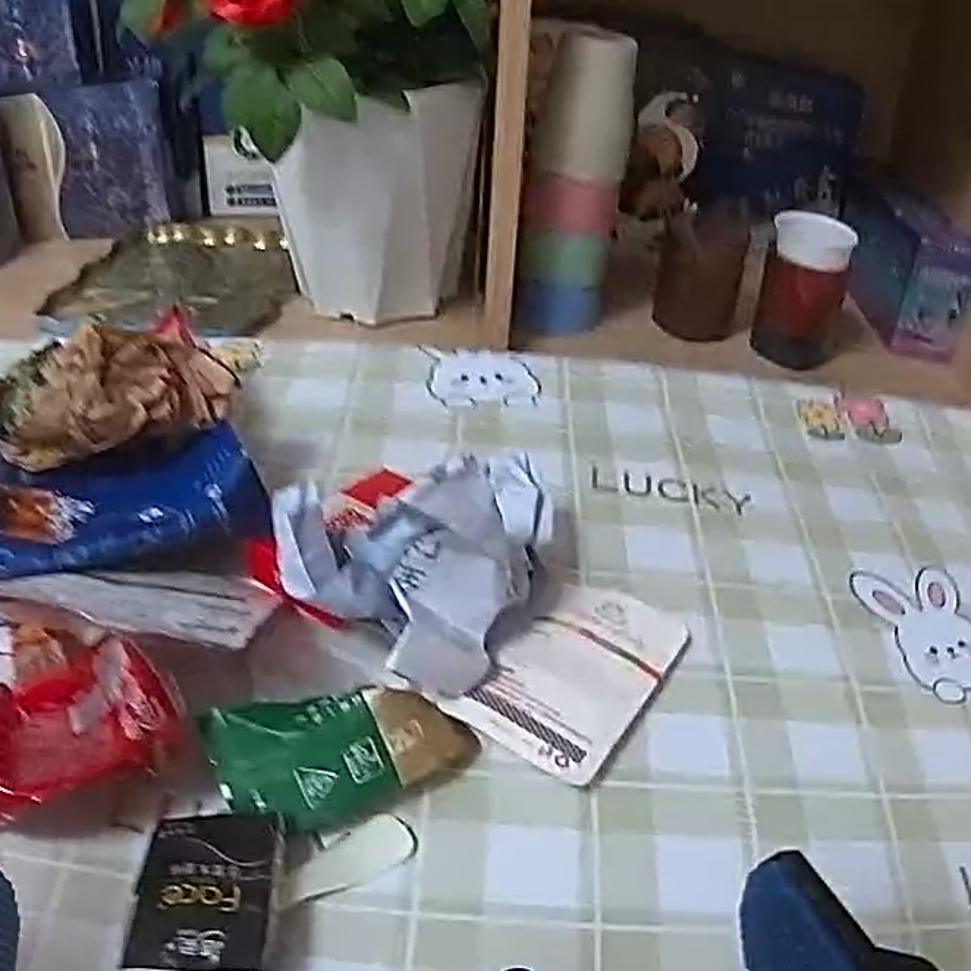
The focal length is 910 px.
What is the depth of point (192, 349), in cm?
41.8
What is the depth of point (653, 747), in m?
0.359
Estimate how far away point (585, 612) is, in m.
0.397
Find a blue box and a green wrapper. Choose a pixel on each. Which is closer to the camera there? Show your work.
Blue box: pixel (103, 512), depth ≈ 40.8 cm
Green wrapper: pixel (329, 761), depth ≈ 32.0 cm
Depths: 32.0 < 40.8
Closer: green wrapper
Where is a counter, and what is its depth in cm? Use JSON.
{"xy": [893, 703], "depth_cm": 37.3}
